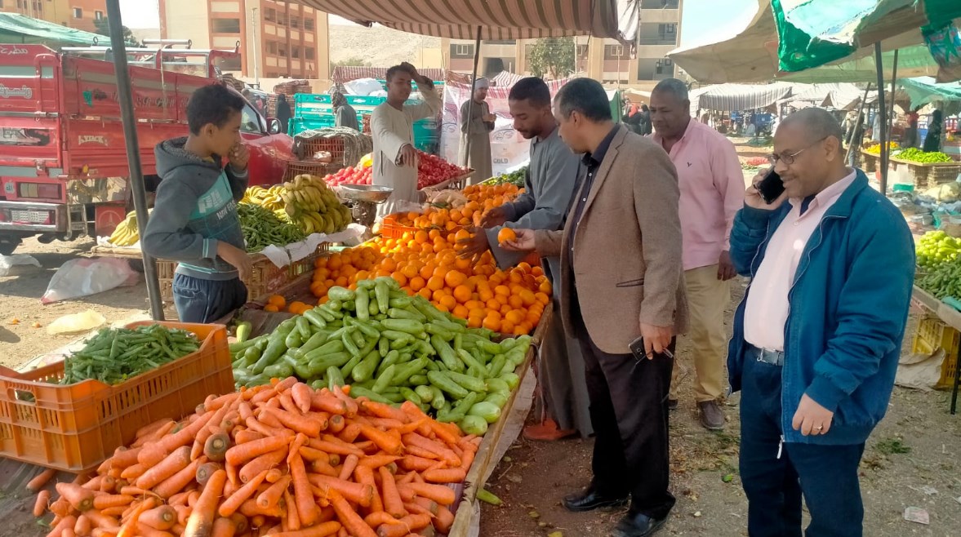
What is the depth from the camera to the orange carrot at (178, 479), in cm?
215.2
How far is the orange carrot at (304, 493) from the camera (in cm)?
209.4
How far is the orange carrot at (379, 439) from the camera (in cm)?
247.3
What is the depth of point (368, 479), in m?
2.243
